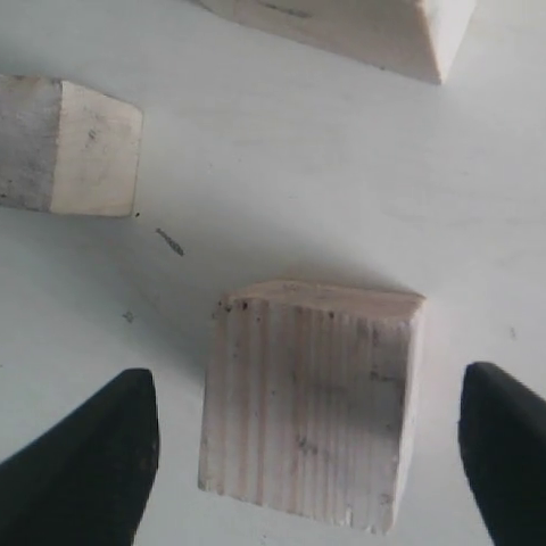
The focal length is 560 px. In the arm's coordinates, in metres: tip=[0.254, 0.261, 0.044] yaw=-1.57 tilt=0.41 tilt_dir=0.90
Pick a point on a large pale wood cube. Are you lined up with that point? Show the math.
Large pale wood cube: at (47, 145)
Going straight down, the gripper lands at: (323, 390)
Gap right in the picture ≈ -0.090 m
Gap up in the picture ≈ 0.058 m
Picture right, in the arm's axes = (cos(yaw), sin(yaw)) = (cos(-1.57), sin(-1.57)) = (0.001, -1.000)
Picture up, in the arm's axes = (-sin(yaw), cos(yaw)) = (1.000, 0.001)
Move = gap right × picture right + gap up × picture up = -0.090 × (0.001, -1.000) + 0.058 × (1.000, 0.001) = (0.058, 0.090) m
New position = tip + move = (0.254, 0.261) + (0.058, 0.090) = (0.312, 0.351) m
Length of the move = √(0.058² + 0.090²) = 0.107 m
Lined up (within 0.02 m)? 0.107 ≥ 0.02, so no
